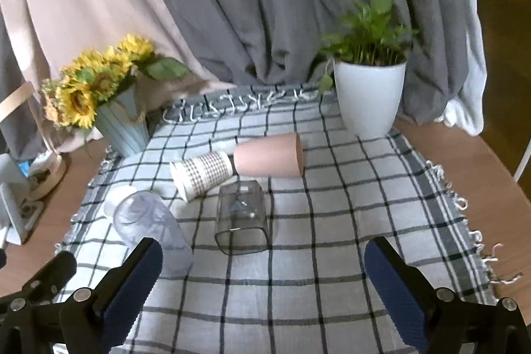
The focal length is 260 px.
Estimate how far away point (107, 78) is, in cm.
41.8
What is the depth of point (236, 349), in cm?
24.1
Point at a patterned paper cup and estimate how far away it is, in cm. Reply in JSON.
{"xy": [194, 175], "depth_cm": 40.8}
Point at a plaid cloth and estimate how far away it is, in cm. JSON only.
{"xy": [291, 321], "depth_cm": 25.9}
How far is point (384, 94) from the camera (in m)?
0.415
